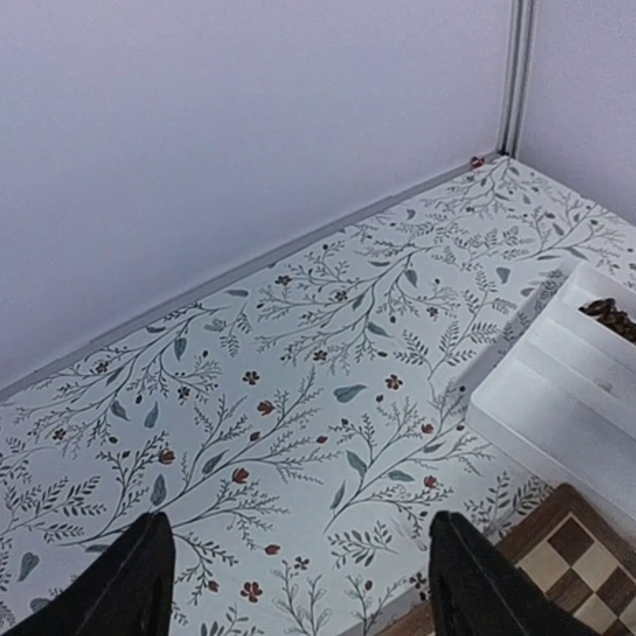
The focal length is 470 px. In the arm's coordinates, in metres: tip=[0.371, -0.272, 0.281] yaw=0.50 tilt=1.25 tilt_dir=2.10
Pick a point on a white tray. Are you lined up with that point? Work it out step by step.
White tray: at (599, 417)
Spot straight below the gripper: below the picture
Gap right in the picture ≈ 0.275 m
Gap up in the picture ≈ 0.166 m
Picture right, in the arm's axes = (cos(yaw), sin(yaw)) = (cos(0.50), sin(0.50)) = (0.878, 0.479)
Picture up, in the arm's axes = (-sin(yaw), cos(yaw)) = (-0.479, 0.878)
Move = gap right × picture right + gap up × picture up = 0.275 × (0.878, 0.479) + 0.166 × (-0.479, 0.878) = (0.162, 0.277) m
Target = tip + move = (0.371, -0.272) + (0.162, 0.277) = (0.533, 0.005) m
Distance to move = √(0.162² + 0.277²) = 0.321 m
Lined up (within 0.02 m)? 0.321 ≥ 0.02, so no
